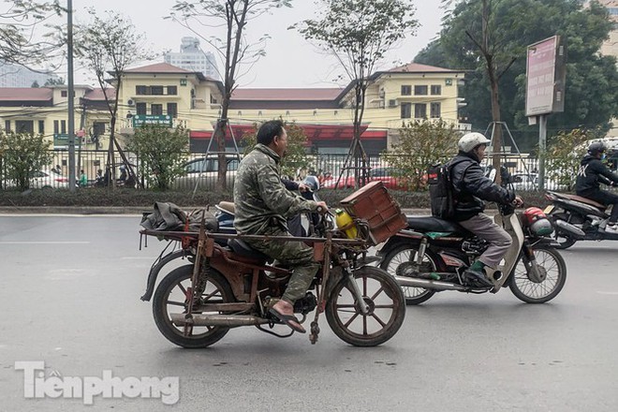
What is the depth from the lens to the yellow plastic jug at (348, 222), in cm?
505.5
